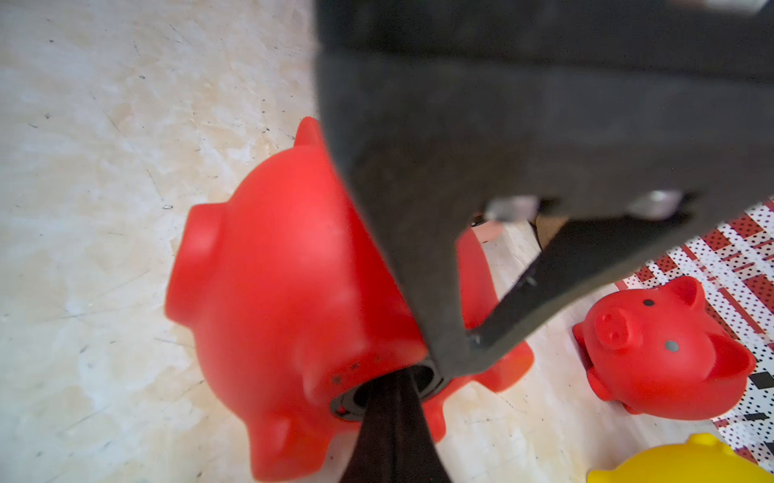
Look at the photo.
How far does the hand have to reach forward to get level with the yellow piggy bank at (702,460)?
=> 2.9 cm
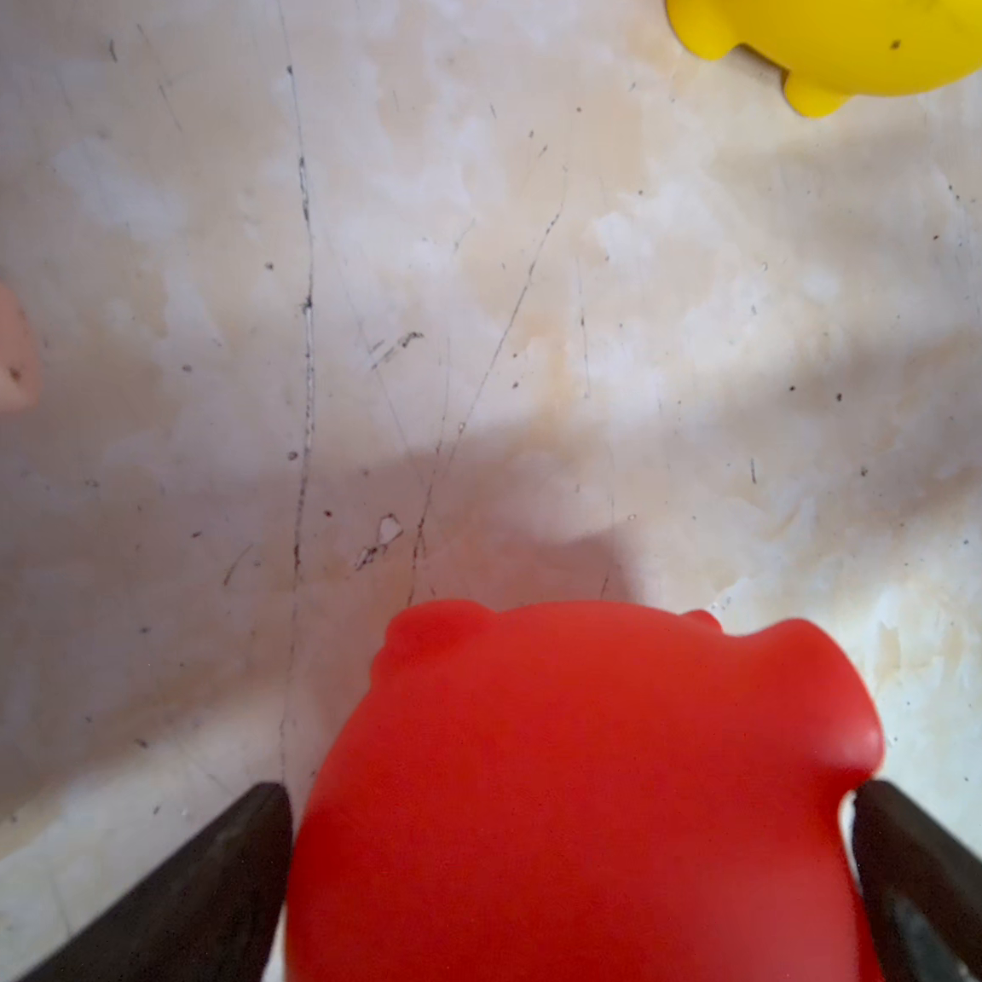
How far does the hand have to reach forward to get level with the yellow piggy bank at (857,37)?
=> 13.1 cm
